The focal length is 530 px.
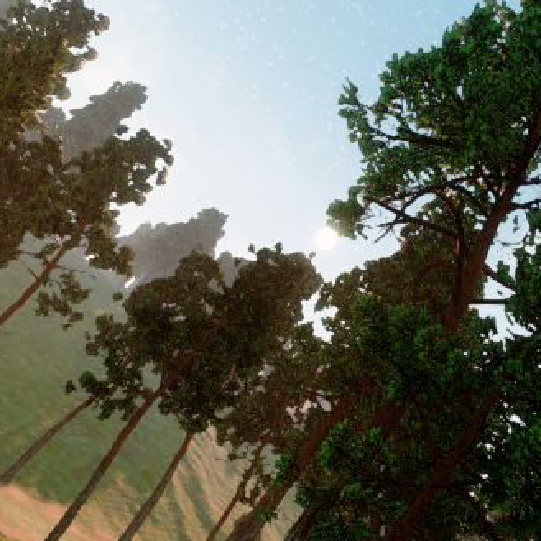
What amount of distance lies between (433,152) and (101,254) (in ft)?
105

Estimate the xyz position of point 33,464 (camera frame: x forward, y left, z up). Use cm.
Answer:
(5075, 2041, -1740)

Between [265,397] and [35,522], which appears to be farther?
[265,397]

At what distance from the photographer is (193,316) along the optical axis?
37.0 meters

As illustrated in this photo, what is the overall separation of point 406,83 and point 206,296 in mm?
21112

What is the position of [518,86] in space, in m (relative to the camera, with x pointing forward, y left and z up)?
(25.11, -12.61, 9.32)

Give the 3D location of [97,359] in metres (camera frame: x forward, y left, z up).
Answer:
(82.71, 24.38, -13.23)

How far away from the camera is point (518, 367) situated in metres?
15.7

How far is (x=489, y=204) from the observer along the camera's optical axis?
105ft

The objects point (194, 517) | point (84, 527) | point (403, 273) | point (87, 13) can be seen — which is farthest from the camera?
point (87, 13)

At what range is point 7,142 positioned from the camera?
56.5 m

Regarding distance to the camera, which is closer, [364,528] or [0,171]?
[364,528]

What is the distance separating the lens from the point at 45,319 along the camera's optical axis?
277 ft

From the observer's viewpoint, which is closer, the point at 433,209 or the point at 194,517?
the point at 433,209

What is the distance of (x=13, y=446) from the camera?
5140 cm

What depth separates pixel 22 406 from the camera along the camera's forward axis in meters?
58.6

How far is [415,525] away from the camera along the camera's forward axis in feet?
49.7

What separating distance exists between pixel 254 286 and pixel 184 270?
1513cm

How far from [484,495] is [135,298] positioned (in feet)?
119

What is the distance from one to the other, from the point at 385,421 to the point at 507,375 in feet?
23.4

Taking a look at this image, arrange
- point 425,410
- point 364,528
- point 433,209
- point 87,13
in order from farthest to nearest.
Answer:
point 87,13
point 433,209
point 425,410
point 364,528

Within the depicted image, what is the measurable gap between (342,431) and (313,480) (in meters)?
22.2

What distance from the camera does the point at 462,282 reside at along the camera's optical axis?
85.3ft
